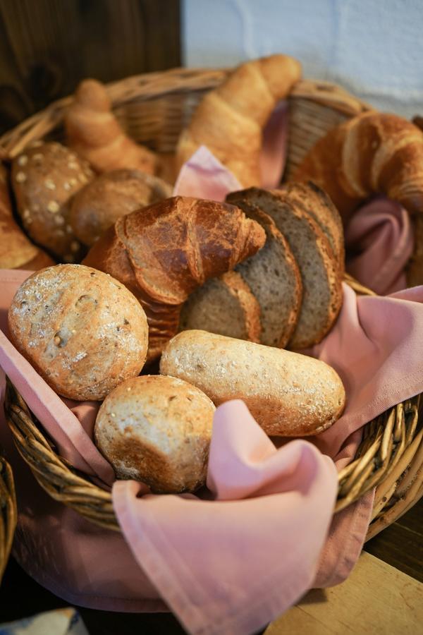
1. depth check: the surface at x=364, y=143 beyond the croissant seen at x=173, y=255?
yes
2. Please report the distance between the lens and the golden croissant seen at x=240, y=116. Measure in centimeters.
67.8 cm
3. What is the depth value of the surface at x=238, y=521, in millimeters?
396 mm
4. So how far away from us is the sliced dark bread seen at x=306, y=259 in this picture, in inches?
21.6 in
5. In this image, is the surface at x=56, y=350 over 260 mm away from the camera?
yes
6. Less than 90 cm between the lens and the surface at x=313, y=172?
yes
